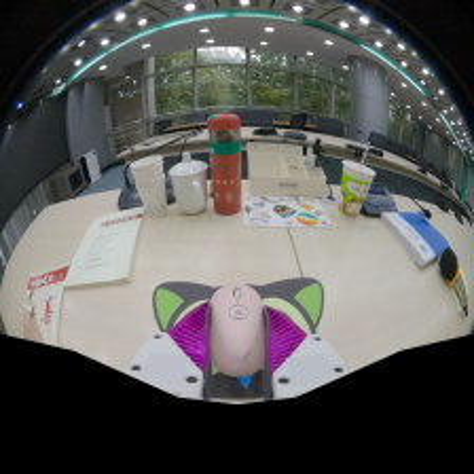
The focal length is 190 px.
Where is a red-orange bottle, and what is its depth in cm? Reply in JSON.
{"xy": [225, 166], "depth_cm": 34.9}
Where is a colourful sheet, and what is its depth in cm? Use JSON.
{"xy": [286, 212], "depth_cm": 42.7}
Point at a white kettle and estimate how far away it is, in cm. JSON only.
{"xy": [189, 185], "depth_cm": 36.7}
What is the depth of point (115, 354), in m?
0.167
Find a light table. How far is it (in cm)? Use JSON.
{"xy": [318, 265], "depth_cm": 29.7}
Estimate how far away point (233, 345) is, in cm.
11.5
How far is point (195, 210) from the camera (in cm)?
41.3
